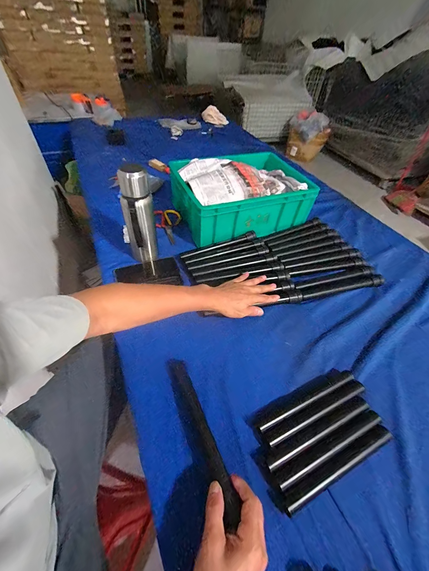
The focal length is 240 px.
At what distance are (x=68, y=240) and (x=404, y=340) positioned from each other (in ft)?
4.988

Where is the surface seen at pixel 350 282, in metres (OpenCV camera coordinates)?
(0.366, -0.008, 0.641)

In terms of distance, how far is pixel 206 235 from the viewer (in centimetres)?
68.3

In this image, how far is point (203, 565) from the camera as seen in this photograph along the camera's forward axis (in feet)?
0.884

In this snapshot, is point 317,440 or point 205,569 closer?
point 205,569

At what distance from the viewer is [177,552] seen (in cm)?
30.8

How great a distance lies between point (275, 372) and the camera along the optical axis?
0.486 m

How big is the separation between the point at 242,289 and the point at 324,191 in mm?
721

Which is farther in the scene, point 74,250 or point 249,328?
point 74,250

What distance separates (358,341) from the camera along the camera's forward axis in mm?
541

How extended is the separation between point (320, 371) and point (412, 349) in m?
0.241

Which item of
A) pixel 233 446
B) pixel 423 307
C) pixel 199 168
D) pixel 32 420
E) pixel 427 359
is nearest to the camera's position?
pixel 233 446

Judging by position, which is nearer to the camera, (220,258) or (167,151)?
(220,258)

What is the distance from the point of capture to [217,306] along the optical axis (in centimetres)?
50.5

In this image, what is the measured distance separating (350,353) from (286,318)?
15.1 centimetres

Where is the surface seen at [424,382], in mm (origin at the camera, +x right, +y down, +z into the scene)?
(441, 204, 499)

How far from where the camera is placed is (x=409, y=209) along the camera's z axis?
2.157 m

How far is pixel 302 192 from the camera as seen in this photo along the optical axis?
0.701 meters

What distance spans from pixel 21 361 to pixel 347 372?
0.534 meters

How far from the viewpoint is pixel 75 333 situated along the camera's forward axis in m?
0.301

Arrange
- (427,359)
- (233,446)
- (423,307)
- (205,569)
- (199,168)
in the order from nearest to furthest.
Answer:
(205,569) → (233,446) → (427,359) → (423,307) → (199,168)

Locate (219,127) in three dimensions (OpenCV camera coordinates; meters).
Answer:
(0.031, -0.963, 1.450)

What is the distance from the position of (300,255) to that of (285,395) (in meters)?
0.414
